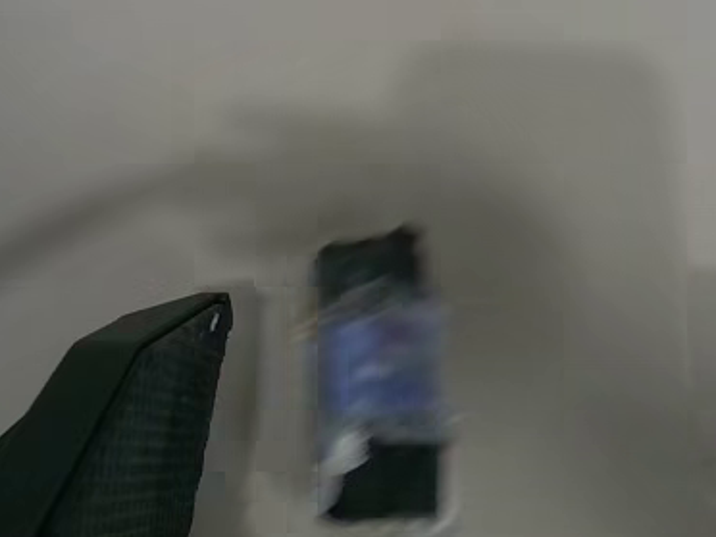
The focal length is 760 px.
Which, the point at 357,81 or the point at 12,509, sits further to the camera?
the point at 357,81

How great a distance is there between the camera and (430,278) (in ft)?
0.361

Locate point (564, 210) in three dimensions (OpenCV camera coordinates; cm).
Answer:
(3.2, -0.9, 11.5)

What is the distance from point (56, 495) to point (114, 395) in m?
0.011

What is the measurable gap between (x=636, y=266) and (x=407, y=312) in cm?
4.0

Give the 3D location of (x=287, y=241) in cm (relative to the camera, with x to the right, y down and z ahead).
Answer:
(-1.0, -0.4, 11.1)

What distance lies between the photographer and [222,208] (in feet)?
0.365

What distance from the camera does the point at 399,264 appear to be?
97mm

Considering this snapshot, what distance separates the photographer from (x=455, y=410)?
0.336 ft

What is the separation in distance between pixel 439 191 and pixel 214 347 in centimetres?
4.2

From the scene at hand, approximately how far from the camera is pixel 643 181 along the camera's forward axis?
0.117 m

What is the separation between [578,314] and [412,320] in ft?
0.094

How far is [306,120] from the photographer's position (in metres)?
0.116

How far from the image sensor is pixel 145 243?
0.109m

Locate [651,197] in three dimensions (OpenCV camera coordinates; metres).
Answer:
(0.047, -0.011, 0.116)

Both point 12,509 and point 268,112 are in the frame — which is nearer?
point 12,509

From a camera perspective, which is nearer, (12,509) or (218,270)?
(12,509)

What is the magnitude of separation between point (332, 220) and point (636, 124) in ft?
0.173

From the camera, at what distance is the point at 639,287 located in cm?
11.1

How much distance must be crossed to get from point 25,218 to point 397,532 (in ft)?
0.211

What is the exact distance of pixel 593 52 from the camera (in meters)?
0.124
